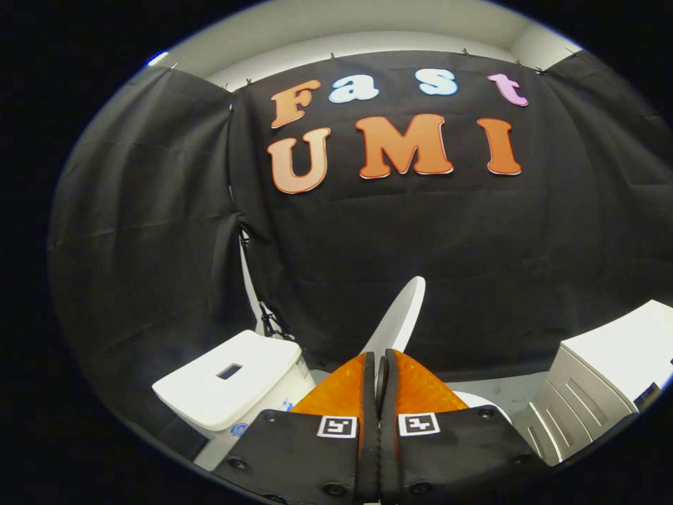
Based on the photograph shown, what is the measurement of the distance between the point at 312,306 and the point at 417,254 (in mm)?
665

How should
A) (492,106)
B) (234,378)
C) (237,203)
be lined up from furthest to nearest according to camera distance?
(237,203) → (492,106) → (234,378)

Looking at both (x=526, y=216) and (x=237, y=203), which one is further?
(x=237, y=203)

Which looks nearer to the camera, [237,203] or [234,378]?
[234,378]

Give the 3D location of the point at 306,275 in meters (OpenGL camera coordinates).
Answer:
(-0.162, -0.141, -1.216)

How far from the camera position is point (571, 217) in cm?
64.1

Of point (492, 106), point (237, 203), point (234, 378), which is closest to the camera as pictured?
point (234, 378)

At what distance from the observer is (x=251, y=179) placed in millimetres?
1213

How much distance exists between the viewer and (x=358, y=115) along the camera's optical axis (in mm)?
930

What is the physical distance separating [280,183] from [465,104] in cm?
104.4

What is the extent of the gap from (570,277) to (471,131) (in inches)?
38.07

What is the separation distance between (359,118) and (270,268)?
1053mm

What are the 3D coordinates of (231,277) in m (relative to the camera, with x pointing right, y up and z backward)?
(-0.577, -0.145, -1.158)

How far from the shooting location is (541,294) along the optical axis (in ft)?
2.526

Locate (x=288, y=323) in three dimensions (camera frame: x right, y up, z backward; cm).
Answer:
(-32.7, -52.0, -141.2)

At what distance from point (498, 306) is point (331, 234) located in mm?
904

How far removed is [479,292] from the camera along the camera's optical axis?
895 millimetres

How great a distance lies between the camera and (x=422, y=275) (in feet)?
3.211

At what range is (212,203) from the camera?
1081 millimetres

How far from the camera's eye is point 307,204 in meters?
1.111

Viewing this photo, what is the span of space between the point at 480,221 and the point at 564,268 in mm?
552

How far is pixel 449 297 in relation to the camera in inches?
37.58

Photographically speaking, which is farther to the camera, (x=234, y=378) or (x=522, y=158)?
(x=522, y=158)
